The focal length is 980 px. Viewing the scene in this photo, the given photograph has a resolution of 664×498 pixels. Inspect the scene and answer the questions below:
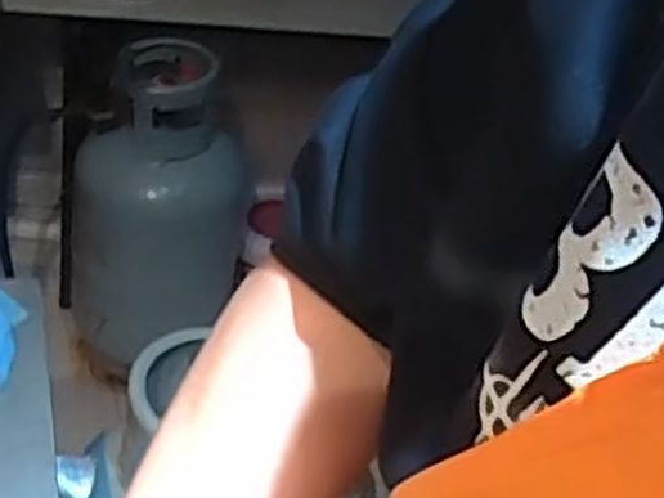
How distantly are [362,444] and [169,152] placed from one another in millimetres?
1274

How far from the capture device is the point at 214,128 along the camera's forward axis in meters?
1.706

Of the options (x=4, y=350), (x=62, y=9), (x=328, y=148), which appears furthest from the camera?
(x=62, y=9)

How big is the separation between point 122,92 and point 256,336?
1387 millimetres

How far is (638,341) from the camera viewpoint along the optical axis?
26.1 centimetres

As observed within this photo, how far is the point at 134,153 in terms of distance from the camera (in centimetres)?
162.6

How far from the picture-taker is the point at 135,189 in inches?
64.63

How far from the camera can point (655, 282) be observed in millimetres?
255

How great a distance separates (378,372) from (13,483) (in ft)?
1.590

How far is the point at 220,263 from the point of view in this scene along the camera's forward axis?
1.844 m

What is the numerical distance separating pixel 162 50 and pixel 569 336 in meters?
1.554

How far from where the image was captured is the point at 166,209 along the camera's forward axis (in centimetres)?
170.0

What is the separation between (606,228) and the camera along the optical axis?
25.5 cm

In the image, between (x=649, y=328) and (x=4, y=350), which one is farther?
(x=4, y=350)

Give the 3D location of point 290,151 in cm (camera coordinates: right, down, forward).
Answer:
(-9.5, -21.5, 215.1)

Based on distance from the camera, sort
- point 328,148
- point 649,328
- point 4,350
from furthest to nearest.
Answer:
point 4,350
point 328,148
point 649,328

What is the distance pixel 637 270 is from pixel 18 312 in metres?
0.791

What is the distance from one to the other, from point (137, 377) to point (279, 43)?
90.5 centimetres

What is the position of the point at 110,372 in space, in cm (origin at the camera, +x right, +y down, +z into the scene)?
(-45.7, 25.5, 197.7)

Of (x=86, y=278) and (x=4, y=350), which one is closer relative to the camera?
(x=4, y=350)

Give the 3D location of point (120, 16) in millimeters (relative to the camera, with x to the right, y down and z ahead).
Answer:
(-374, -413, 1681)

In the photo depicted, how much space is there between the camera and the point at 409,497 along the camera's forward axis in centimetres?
33.7
